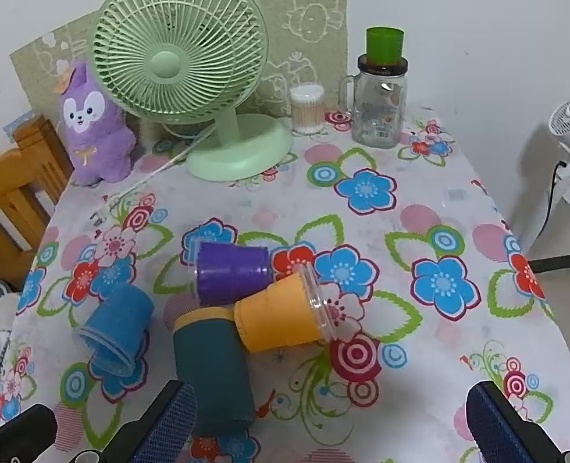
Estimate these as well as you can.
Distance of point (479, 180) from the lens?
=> 19.0 in
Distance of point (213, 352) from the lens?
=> 11.6 in
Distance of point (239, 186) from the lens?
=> 20.6 in
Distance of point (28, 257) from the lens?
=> 31.2 in
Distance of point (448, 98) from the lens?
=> 25.0 in
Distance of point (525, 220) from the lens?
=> 35.2 in
